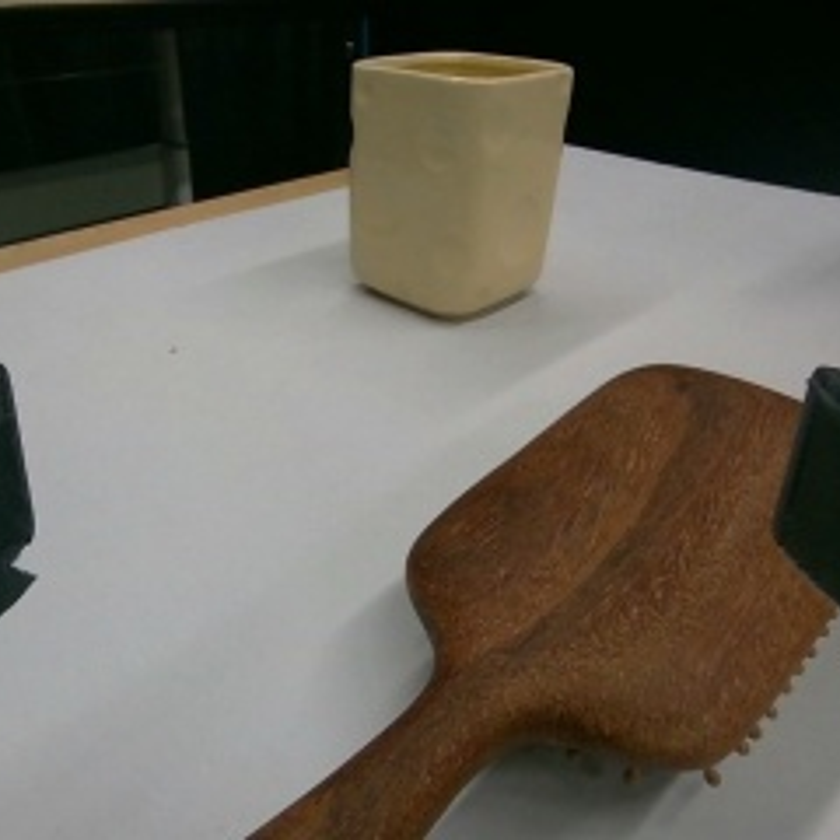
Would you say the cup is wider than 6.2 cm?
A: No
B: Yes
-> B: Yes
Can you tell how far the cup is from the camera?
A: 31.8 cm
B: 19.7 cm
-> A: 31.8 cm
